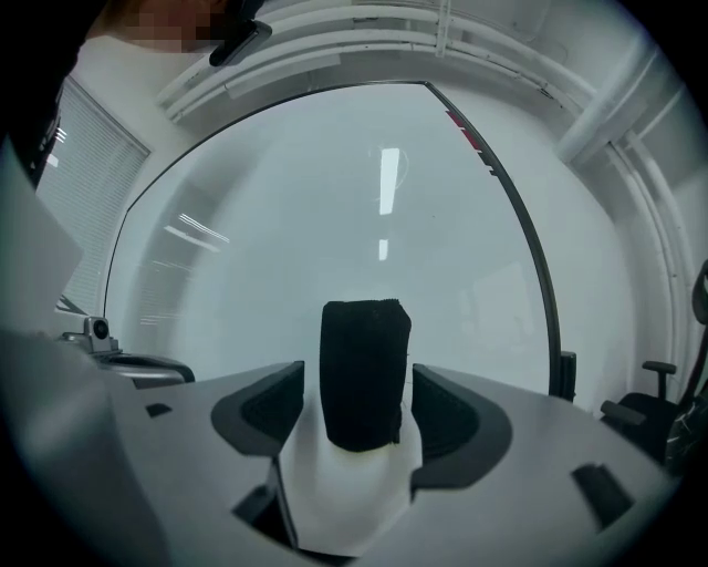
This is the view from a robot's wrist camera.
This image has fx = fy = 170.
### Give the depth of pixel (430,167) relative to the camera.
Approximately 19.0 centimetres.

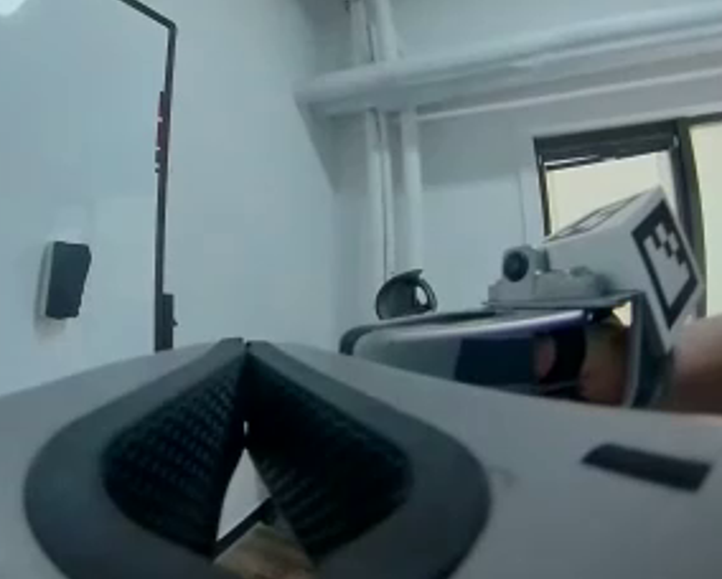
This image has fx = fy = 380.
### Give the depth of pixel (161,341) relative to the camera.
Approximately 71.0 centimetres.

